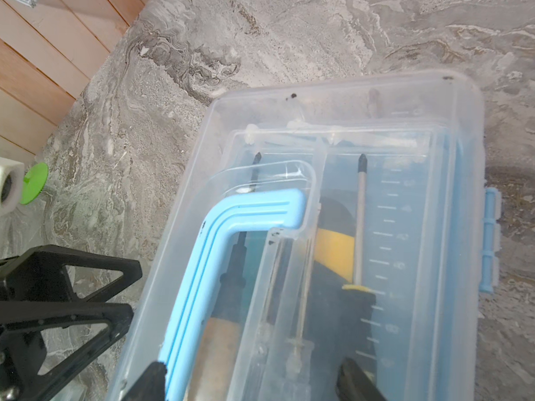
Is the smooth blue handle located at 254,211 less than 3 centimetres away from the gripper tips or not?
nope
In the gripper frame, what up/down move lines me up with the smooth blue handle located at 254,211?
2.1 centimetres up
